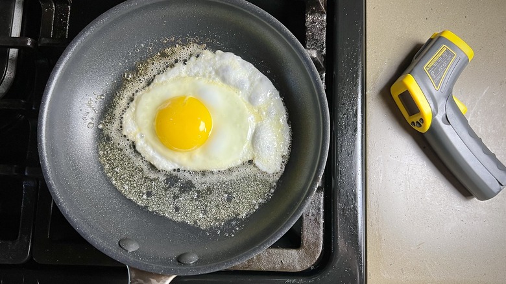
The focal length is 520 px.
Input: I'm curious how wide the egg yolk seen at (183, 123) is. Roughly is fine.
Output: 4 centimeters
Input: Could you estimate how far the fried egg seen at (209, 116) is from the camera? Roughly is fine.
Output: 37 centimeters
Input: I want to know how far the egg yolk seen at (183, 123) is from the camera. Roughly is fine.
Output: 35 centimeters
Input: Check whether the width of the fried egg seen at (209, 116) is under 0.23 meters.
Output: Yep
